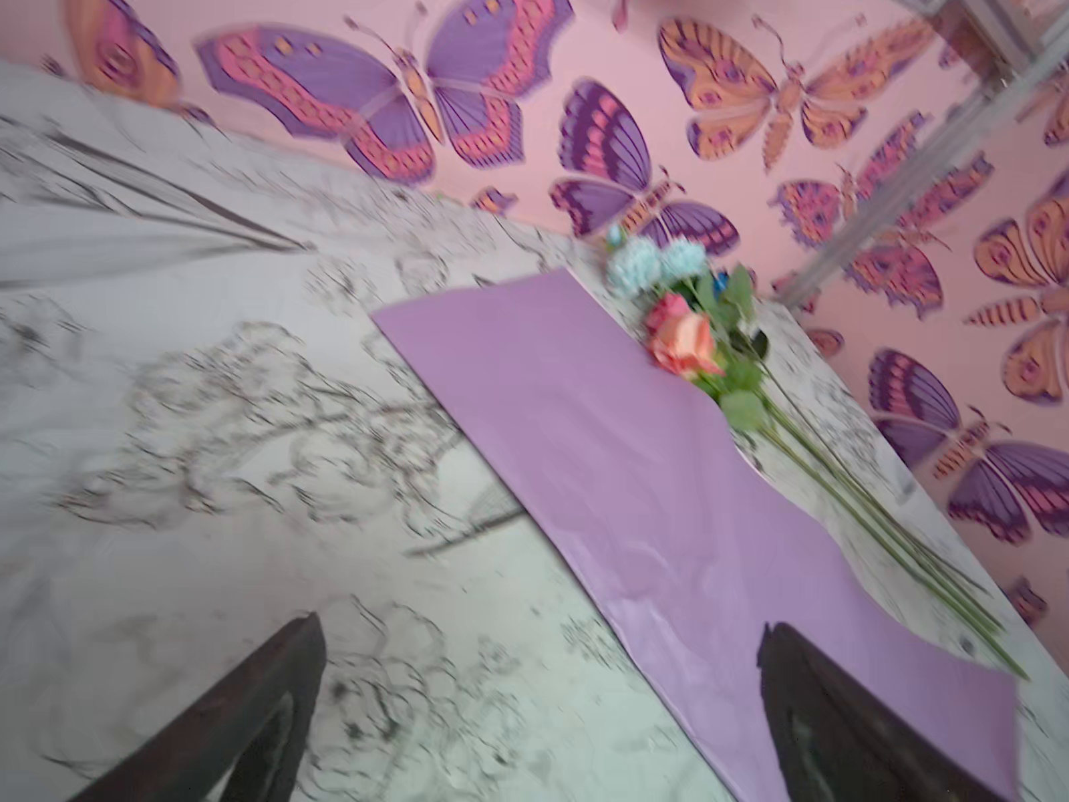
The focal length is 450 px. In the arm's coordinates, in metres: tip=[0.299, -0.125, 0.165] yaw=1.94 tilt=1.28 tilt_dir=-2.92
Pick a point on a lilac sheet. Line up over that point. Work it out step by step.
Lilac sheet: at (699, 558)
Going straight down, the gripper lands at: (373, 766)
Gap right in the picture ≈ 0.216 m
Gap up in the picture ≈ 0.130 m
Picture right, in the arm's axes = (cos(yaw), sin(yaw)) = (cos(1.94), sin(1.94)) = (-0.361, 0.933)
Picture up, in the arm's axes = (-sin(yaw), cos(yaw)) = (-0.933, -0.361)
Move = gap right * picture right + gap up * picture up = 0.216 * (-0.361, 0.933) + 0.130 * (-0.933, -0.361) = (-0.199, 0.155) m
Goal = tip + move = (0.299, -0.125) + (-0.199, 0.155) = (0.100, 0.030) m
Length of the move = sqrt((-0.199)^2 + 0.155^2) = 0.252 m
Lined up already (within 0.02 m)? 0.252 >= 0.02, so no
